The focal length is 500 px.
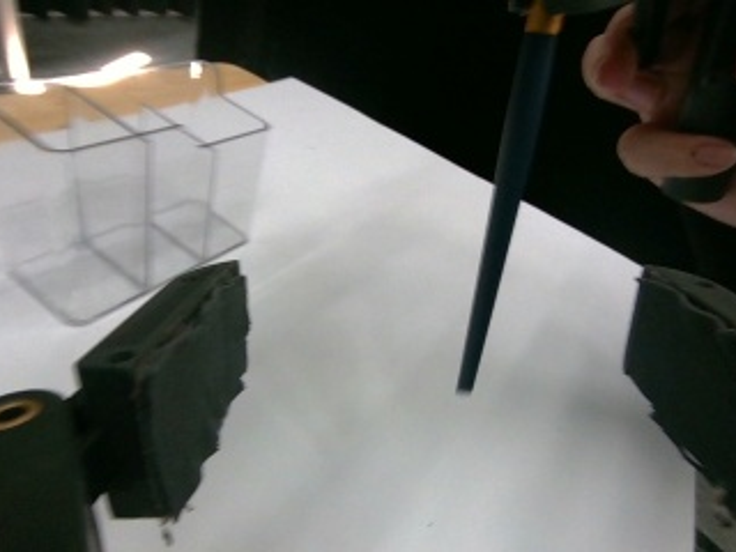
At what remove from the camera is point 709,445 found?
0.238 feet

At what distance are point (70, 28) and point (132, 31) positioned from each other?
9.50 inches

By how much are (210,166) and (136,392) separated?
0.746 ft

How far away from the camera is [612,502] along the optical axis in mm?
266

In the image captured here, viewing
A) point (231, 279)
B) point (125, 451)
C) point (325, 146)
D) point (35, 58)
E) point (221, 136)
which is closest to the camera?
point (125, 451)

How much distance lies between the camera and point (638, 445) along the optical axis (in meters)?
0.304

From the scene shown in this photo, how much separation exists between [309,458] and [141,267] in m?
0.136

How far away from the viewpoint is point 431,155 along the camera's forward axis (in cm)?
53.9

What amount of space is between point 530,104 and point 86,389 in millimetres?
107

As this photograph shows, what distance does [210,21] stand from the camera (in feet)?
4.284

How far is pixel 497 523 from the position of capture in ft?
0.788

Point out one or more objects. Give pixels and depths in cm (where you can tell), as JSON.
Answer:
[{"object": "organiser", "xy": [120, 173], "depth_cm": 22.7}, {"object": "handle", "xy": [495, 217]}]

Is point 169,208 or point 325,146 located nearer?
point 169,208

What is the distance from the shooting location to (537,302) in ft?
1.277

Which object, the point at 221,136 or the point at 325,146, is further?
the point at 325,146

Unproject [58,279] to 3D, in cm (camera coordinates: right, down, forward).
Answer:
(-15.2, 0.2, 25.2)

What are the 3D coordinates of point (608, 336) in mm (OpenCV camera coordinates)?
(188, 48, 381)

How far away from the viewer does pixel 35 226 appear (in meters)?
0.239
